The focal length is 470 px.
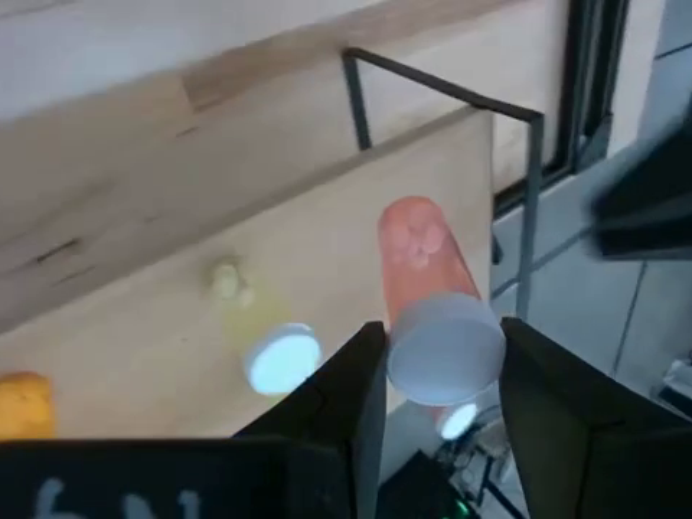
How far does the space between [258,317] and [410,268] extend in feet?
0.417

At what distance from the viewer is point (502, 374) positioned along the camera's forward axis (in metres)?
0.093

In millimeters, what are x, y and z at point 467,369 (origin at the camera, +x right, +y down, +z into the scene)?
(26, 23, 96)

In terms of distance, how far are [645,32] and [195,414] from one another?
61.5 cm

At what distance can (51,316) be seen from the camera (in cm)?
17.7

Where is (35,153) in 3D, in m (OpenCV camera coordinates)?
(-0.175, -0.060, 0.279)

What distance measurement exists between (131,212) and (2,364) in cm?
16.4

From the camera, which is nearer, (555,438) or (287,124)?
(555,438)

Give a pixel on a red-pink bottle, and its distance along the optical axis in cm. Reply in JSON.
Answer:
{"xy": [426, 294], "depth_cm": 10.6}

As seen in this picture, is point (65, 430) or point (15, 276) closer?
point (65, 430)

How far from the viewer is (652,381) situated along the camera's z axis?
14.205ft

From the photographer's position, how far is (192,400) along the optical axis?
0.760 ft

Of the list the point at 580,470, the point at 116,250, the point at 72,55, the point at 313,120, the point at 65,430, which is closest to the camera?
the point at 580,470

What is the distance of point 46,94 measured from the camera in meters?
0.268

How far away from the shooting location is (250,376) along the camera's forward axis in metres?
0.160

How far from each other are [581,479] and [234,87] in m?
0.311

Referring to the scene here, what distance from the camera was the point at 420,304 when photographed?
0.327 ft

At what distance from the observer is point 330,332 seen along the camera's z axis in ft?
0.856
